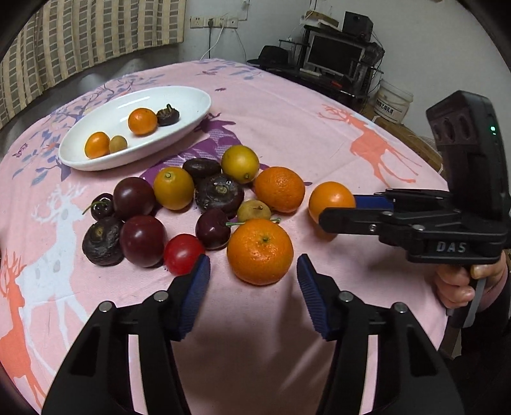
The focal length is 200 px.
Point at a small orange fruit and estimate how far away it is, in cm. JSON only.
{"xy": [259, 248], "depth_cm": 11.8}
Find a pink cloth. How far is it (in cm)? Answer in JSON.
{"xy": [252, 355], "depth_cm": 10.2}
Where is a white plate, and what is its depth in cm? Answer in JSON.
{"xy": [109, 118], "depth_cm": 26.4}
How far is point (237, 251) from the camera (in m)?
0.121
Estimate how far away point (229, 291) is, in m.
0.130
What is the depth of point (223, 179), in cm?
17.3
